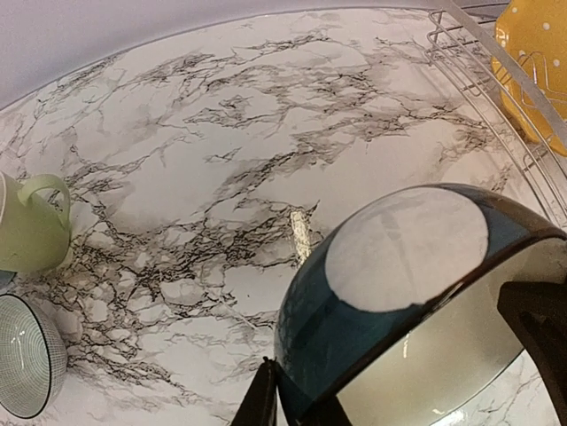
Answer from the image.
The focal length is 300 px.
Distance of the point at (259,337) from the lens? Round it. Say it as you would aloud.
twenty-three centimetres

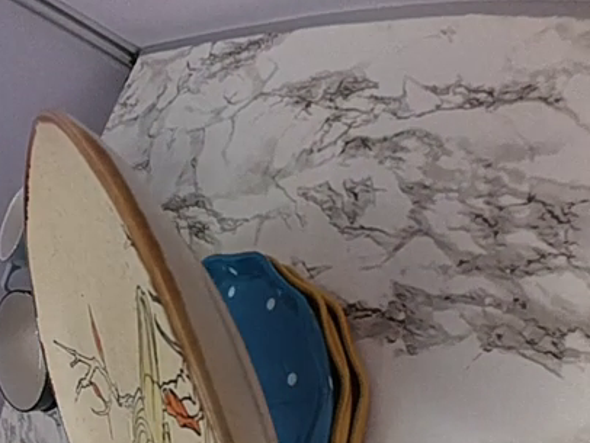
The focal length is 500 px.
Distance of the point at (273,214) from the lens? Round it. Say it as you would aloud.
thirty-nine centimetres

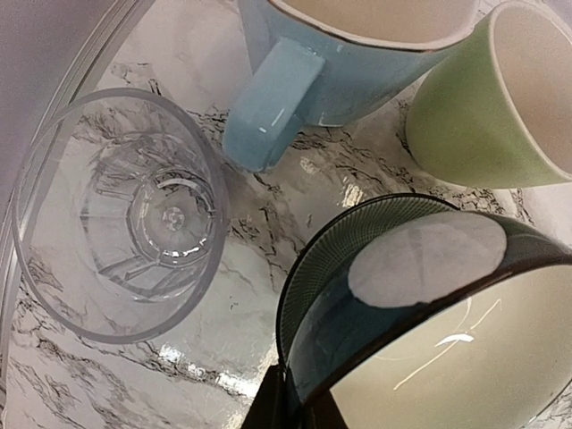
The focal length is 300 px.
Distance of the point at (508,79) from the lens? Round it. Say it as you would aloud.
thirteen centimetres

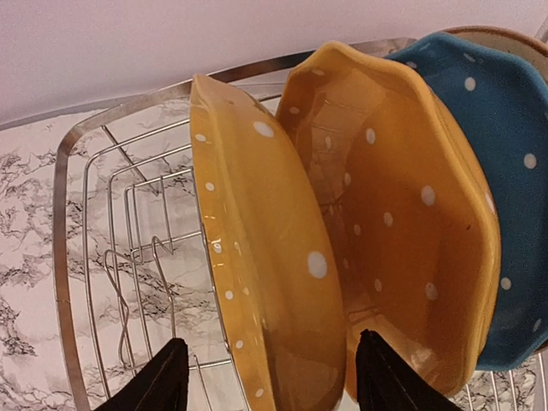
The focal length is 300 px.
Distance of the point at (284,47) from the lens? Round it. Say it as you would aloud.
twenty-nine centimetres

